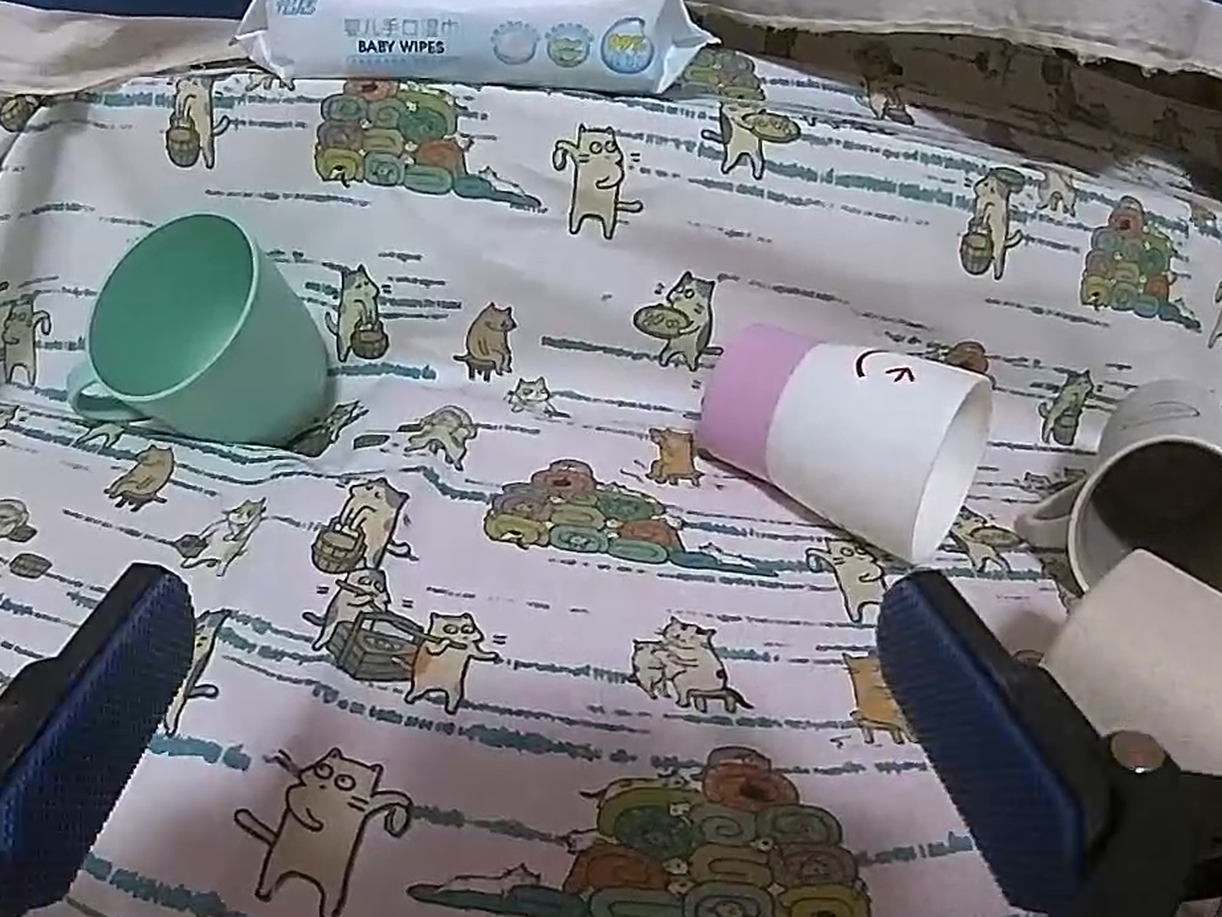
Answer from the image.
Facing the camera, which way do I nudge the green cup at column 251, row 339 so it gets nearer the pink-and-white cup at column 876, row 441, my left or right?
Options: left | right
left
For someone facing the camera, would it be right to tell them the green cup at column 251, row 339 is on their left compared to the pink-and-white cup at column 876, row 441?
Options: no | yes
no
